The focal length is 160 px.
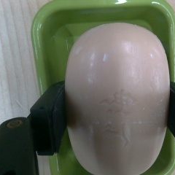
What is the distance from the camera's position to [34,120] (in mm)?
72

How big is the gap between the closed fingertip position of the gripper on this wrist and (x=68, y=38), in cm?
5.9

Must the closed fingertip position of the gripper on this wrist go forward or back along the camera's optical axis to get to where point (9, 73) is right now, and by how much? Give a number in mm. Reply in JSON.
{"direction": "forward", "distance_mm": 25}

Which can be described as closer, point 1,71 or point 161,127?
point 161,127

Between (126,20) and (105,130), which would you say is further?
(126,20)

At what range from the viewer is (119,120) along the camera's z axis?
3.01 inches

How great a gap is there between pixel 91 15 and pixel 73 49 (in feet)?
0.082

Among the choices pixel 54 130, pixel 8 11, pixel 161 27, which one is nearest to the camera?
pixel 54 130

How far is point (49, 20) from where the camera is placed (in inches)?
3.86

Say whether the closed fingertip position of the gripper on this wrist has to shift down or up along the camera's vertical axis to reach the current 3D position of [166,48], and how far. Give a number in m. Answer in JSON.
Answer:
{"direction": "up", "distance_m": 0.034}

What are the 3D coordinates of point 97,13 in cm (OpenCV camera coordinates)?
(0.6, -4.3, 9.2)

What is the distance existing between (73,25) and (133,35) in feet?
0.175

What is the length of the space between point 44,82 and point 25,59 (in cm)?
4.4

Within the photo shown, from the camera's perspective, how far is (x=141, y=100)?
0.075 m

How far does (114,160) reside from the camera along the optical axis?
8.2cm

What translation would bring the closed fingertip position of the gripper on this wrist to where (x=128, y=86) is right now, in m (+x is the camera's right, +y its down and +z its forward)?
(-0.003, -0.009, -0.037)

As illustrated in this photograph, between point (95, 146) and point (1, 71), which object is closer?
point (95, 146)

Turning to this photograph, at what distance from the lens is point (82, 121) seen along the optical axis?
0.084 meters

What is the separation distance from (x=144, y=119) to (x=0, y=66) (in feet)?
0.390

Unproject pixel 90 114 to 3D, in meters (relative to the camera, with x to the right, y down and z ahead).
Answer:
(0.002, 0.013, 0.080)

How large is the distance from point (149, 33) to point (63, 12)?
52mm

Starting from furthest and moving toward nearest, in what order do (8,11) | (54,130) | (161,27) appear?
(8,11) > (161,27) > (54,130)

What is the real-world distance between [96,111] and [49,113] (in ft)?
0.073

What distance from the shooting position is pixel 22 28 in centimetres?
13.1

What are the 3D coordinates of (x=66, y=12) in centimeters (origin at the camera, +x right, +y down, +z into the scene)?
(-1.2, -4.5, 9.8)

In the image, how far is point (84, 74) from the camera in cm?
7.9

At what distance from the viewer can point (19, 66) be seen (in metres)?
0.134
